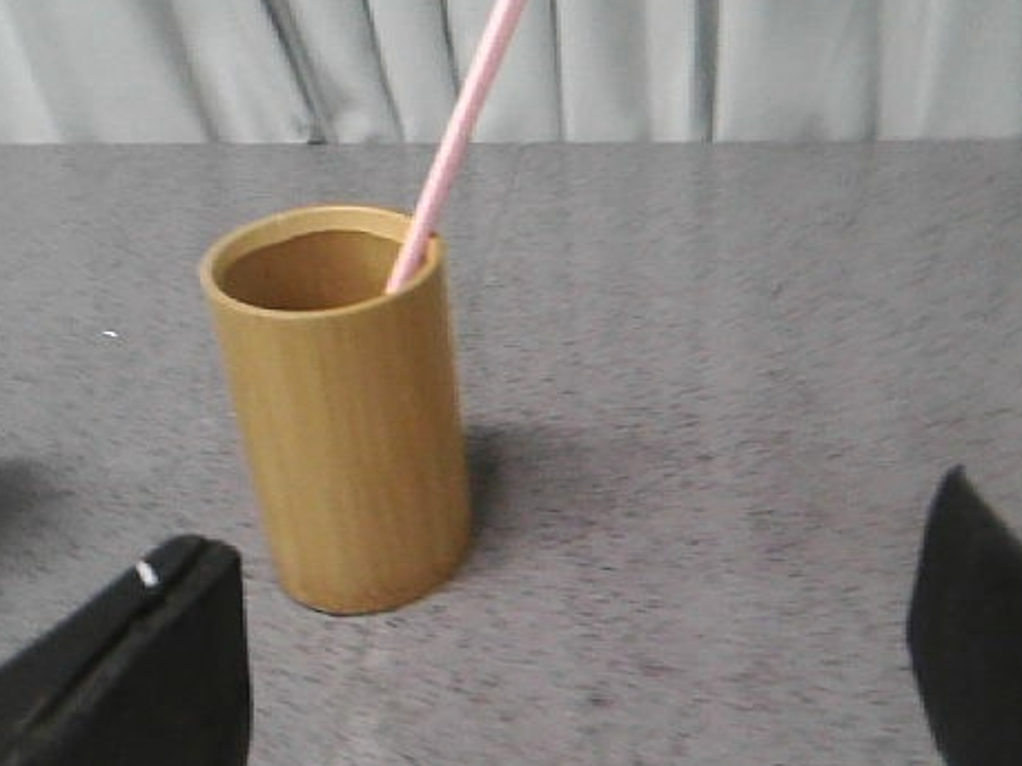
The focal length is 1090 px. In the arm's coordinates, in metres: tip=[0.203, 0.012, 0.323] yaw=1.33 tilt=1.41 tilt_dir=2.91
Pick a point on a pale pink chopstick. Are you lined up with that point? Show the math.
Pale pink chopstick: at (499, 30)
Where the gripper would land if lowered vertically: below the image
Gap right in the image ≈ -0.020 m
Gap up in the image ≈ 0.261 m
Image right, in the arm's axes = (cos(yaw), sin(yaw)) = (cos(1.33), sin(1.33)) = (0.238, 0.971)
Image up, in the arm's axes = (-sin(yaw), cos(yaw)) = (-0.971, 0.238)
Move = gap right * image right + gap up * image up = -0.020 * (0.238, 0.971) + 0.261 * (-0.971, 0.238) = (-0.258, 0.043) m
New position = tip + move = (0.203, 0.012) + (-0.258, 0.043) = (-0.055, 0.055) m
Length of the move = sqrt((-0.258)^2 + 0.043^2) = 0.262 m
Lined up (within 0.02 m)? 0.262 >= 0.02, so no
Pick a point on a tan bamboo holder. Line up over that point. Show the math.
Tan bamboo holder: at (337, 364)
Where the gripper would land if lowered vertically: below the image
Gap right in the image ≈ -0.081 m
Gap up in the image ≈ 0.213 m
Image right, in the arm's axes = (cos(yaw), sin(yaw)) = (cos(1.33), sin(1.33)) = (0.238, 0.971)
Image up, in the arm's axes = (-sin(yaw), cos(yaw)) = (-0.971, 0.238)
Move = gap right * image right + gap up * image up = -0.081 * (0.238, 0.971) + 0.213 * (-0.971, 0.238) = (-0.226, -0.028) m
New position = tip + move = (0.203, 0.012) + (-0.226, -0.028) = (-0.023, -0.016) m
Length of the move = sqrt((-0.226)^2 + (-0.028)^2) = 0.228 m
Lined up before moving (within 0.02 m)? 0.228 >= 0.02, so no
